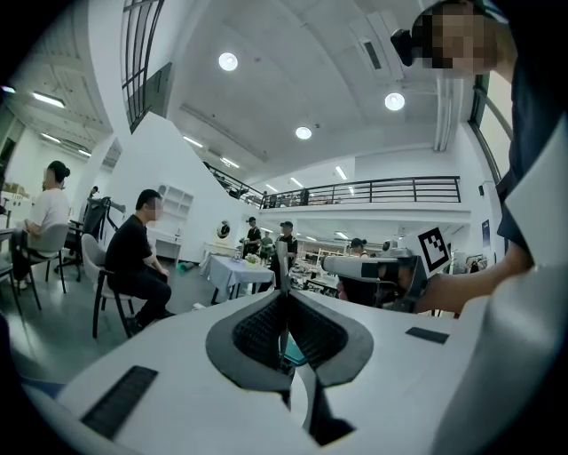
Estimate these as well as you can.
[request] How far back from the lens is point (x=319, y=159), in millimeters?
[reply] 6162
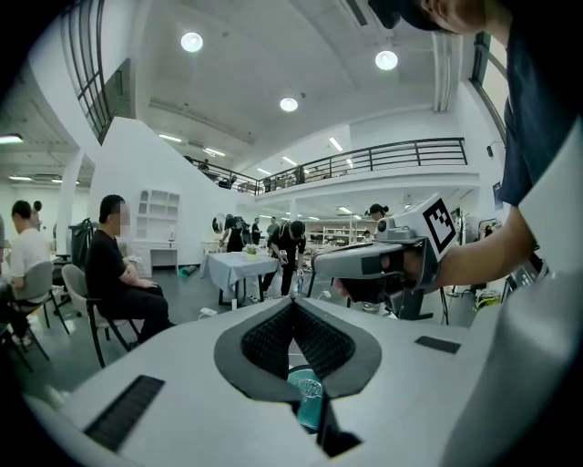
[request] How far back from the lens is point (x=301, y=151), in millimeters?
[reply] 7106
